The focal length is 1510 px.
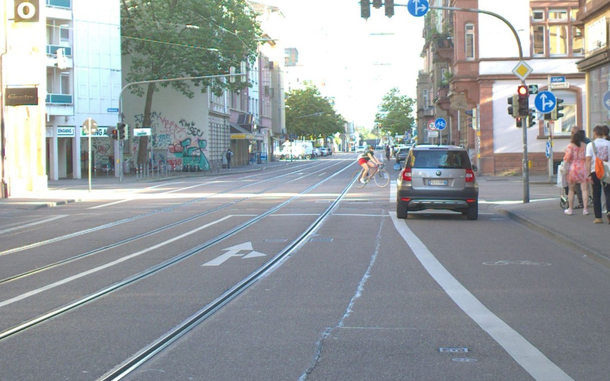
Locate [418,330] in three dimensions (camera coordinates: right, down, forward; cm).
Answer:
(100, 123, 1330)

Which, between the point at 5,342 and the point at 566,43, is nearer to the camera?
the point at 5,342

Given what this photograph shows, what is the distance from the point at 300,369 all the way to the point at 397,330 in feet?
7.48

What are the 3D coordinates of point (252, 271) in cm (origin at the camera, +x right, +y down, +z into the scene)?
(-68, 103, 1942)

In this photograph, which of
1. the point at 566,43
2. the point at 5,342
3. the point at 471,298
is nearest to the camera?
the point at 5,342

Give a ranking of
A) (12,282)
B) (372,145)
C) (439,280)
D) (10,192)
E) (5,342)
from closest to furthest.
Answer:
(5,342) < (439,280) < (12,282) < (10,192) < (372,145)

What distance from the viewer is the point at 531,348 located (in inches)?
472

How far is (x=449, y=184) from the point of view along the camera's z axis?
32.5m

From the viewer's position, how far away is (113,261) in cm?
2155

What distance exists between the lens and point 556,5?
7262cm

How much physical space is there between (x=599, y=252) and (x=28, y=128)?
114 feet

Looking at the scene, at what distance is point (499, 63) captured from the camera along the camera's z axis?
72.5 metres

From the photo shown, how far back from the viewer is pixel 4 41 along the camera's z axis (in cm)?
4826

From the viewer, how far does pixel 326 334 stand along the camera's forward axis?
13038mm

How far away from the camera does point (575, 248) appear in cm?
2215

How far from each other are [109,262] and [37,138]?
32248 millimetres

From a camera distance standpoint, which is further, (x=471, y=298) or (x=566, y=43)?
(x=566, y=43)

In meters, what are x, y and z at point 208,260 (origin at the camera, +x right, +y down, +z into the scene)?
(-1.37, 0.99, 21.40)

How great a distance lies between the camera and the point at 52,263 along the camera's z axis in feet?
71.8

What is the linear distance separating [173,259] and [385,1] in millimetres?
20065

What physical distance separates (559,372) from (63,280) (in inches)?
379

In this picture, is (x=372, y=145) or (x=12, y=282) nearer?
(x=12, y=282)

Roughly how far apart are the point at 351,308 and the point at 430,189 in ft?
57.9
